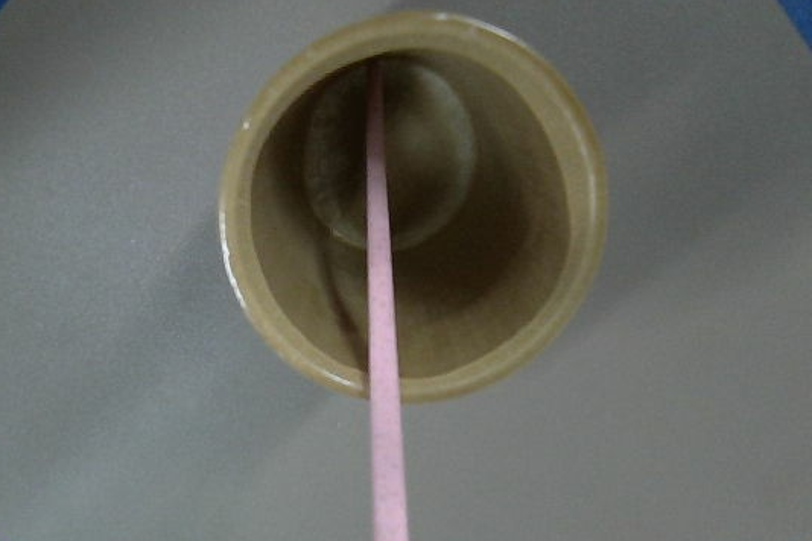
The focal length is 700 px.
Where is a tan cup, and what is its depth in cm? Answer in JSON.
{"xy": [493, 148], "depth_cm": 21.6}
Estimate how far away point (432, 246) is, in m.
0.243
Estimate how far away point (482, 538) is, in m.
0.321
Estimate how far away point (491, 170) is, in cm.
22.1
